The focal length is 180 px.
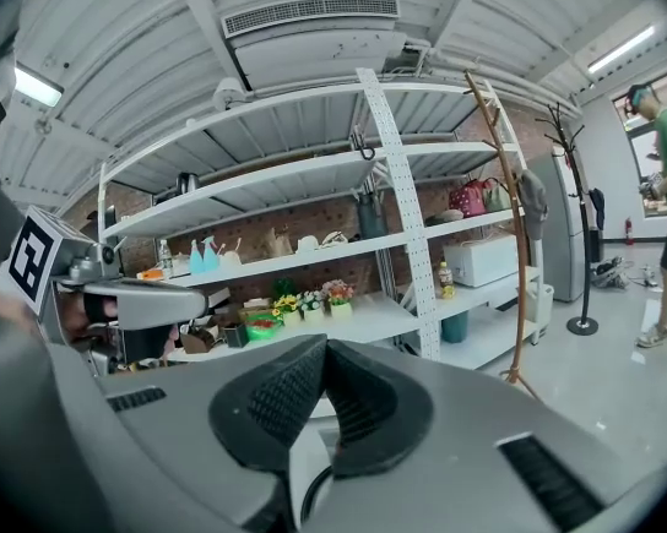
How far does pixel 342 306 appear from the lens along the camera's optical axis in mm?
1088

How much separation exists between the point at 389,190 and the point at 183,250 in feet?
6.196

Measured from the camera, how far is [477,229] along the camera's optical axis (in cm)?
146.6

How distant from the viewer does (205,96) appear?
119.8cm

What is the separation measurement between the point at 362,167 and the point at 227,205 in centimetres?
85.1

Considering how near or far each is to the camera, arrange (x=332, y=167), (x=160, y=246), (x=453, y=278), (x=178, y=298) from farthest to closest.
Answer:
(x=160, y=246)
(x=453, y=278)
(x=332, y=167)
(x=178, y=298)

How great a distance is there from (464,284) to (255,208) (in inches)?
62.28

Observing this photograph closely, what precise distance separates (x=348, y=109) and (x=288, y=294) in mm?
1254

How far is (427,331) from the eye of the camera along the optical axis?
2.841ft

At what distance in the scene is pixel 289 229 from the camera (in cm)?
143.2

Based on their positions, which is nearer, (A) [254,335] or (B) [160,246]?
(A) [254,335]

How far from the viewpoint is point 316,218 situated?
142.8 centimetres

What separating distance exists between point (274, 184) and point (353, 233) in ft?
2.490

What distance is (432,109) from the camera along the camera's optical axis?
96.2 centimetres

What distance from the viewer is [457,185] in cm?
142.5

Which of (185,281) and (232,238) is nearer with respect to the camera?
(185,281)

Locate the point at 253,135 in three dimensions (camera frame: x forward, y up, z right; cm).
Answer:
(97.5, 84.5, -52.6)

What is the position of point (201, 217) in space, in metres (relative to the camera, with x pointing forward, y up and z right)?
(1.128, 0.334, -0.943)

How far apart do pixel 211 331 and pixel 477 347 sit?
66.27 inches

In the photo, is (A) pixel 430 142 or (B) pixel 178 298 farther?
(A) pixel 430 142

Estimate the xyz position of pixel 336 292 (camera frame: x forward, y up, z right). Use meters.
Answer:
(1.068, -0.149, 0.017)

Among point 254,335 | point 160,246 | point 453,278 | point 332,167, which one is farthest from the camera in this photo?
point 160,246

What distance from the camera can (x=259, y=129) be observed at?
93.3 centimetres
